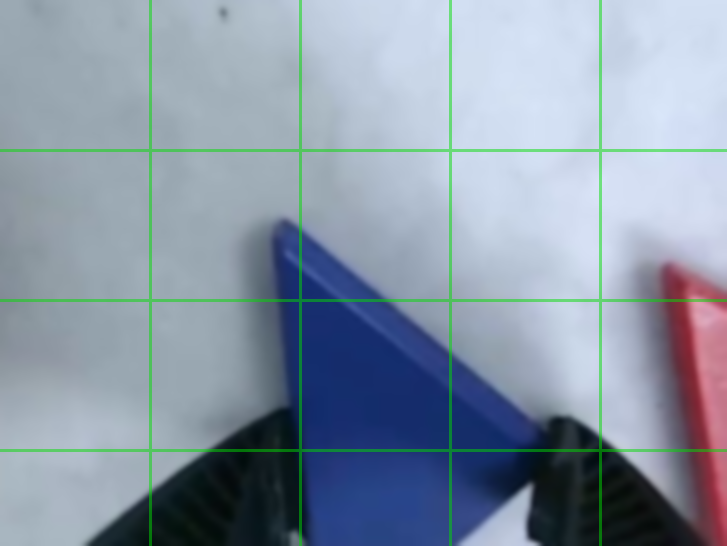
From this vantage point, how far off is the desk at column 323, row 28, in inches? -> 4.1
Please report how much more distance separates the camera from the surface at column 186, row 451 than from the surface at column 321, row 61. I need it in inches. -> 0.9
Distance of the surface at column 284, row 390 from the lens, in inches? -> 4.9
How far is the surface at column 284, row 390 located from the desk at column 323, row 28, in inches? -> 1.9
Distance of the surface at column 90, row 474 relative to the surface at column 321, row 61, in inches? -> 2.7
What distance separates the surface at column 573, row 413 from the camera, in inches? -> 4.9
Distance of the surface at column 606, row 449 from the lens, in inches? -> 4.3
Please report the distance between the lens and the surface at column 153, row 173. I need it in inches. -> 4.4
